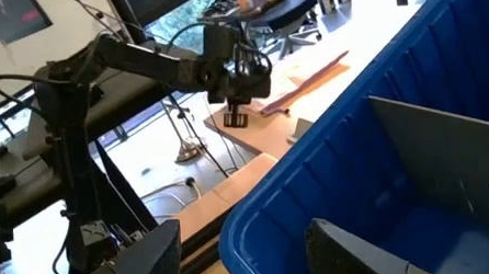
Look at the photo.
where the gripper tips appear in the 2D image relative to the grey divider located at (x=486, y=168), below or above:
below
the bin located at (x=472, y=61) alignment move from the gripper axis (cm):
27.8 to the right, then 3.6 up
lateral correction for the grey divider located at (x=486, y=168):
right
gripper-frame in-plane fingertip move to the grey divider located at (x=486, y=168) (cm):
22.2 to the right, then 4.5 down
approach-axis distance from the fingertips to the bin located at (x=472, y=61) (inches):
12.6
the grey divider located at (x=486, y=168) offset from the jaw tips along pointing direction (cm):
19.0
